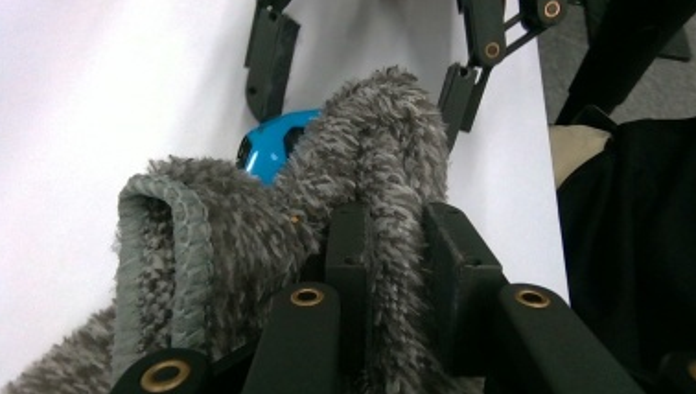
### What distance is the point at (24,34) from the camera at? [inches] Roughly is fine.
About 7 in.

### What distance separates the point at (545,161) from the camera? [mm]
About 172 mm.

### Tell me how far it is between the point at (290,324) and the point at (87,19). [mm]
About 200 mm.

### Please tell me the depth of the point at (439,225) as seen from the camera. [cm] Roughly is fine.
About 9 cm.

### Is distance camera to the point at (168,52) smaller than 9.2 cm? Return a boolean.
False

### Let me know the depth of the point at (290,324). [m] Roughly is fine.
About 0.06 m.

